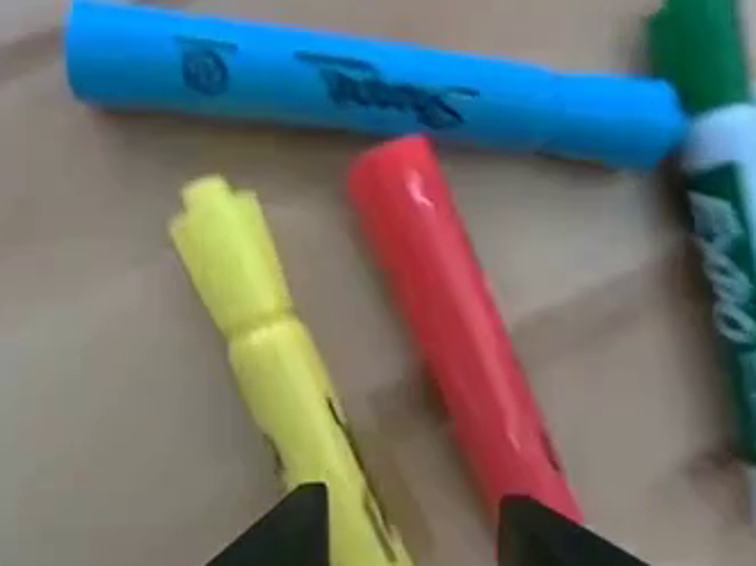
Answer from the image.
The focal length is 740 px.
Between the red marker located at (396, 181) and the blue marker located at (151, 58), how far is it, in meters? 0.050 m.
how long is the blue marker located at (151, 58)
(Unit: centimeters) 11.9 cm.
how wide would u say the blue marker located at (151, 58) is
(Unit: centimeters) 1.6 cm.
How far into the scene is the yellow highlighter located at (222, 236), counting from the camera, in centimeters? 13.8 cm.
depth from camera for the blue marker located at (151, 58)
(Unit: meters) 0.133 m.
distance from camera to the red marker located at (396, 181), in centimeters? 14.2 cm.
